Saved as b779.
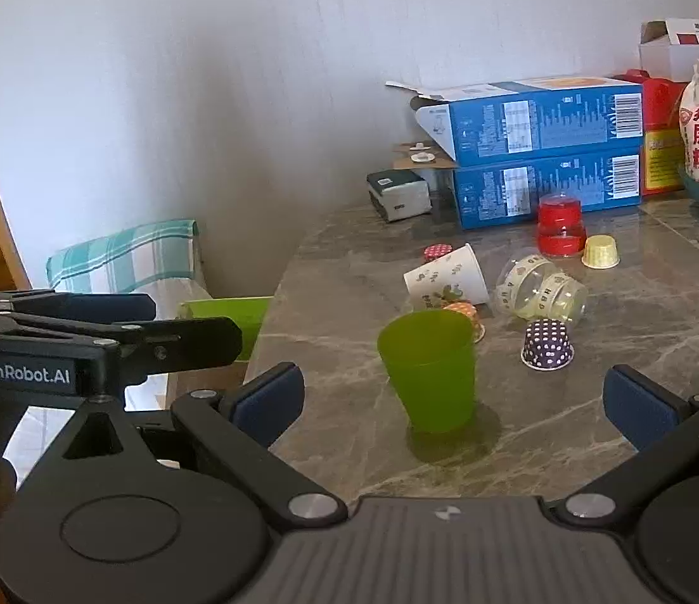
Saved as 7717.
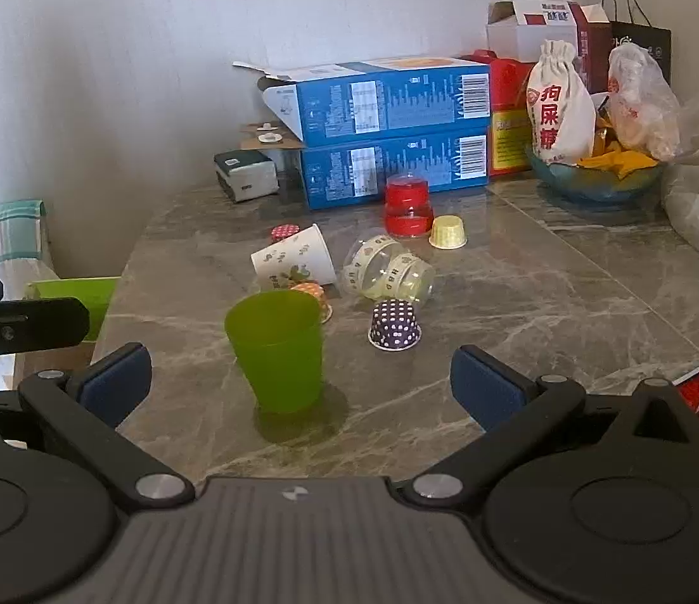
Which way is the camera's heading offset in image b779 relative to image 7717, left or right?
left
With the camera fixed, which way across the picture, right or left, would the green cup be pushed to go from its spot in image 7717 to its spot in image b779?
right
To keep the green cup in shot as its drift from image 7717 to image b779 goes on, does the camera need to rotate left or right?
right
